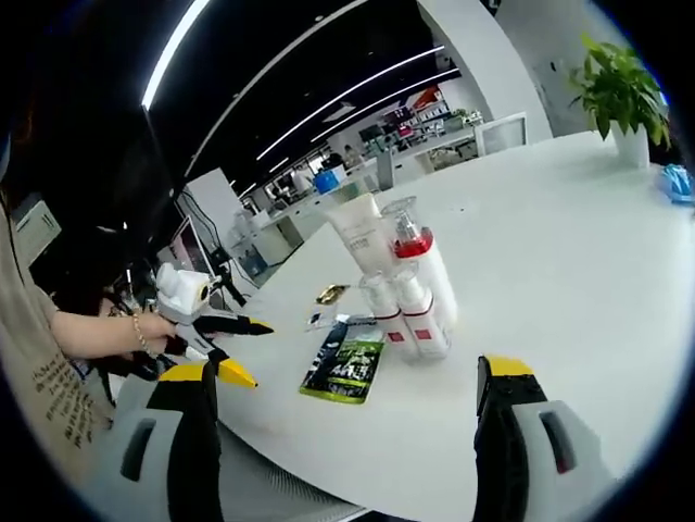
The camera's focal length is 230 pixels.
pixel <346, 357> camera range: 0.302 m.
camera-to-pixel <474, 293> distance: 0.280 m.
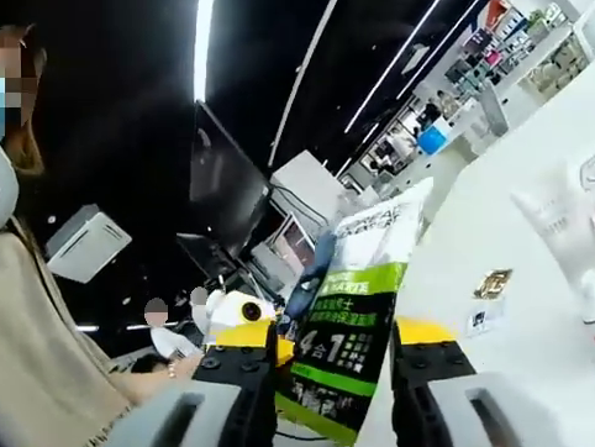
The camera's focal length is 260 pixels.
pixel <252, 52> camera range: 2.160 m.
camera-to-pixel <316, 183> distance: 4.963 m.
